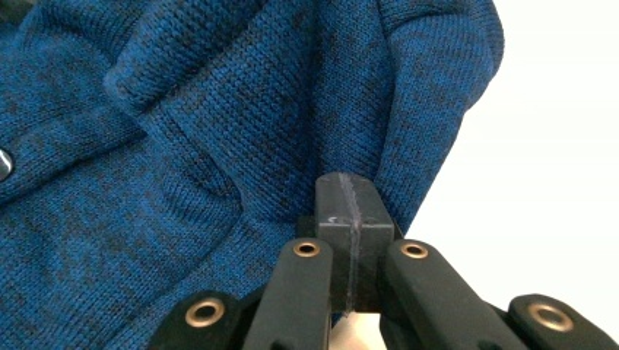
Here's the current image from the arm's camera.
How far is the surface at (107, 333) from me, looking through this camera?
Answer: 9 cm.
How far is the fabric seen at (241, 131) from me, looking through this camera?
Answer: 11 cm.
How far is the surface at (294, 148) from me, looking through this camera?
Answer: 11 cm.
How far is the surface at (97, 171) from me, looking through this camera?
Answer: 13 cm.
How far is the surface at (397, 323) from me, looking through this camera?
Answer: 7 cm.
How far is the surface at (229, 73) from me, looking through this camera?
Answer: 10 cm.
